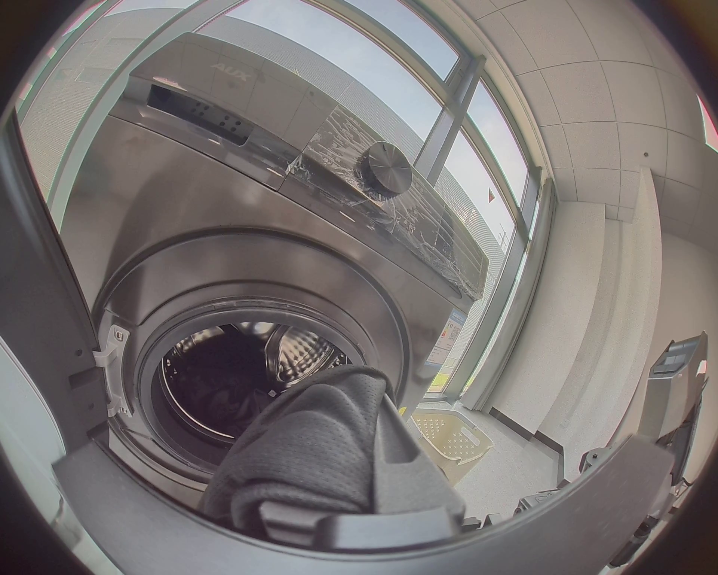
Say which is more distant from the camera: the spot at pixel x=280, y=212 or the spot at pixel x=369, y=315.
spot at pixel x=369, y=315
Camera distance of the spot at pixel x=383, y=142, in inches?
6.9
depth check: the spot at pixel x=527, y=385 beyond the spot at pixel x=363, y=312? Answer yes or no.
Yes.
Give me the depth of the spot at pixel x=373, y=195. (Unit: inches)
7.4
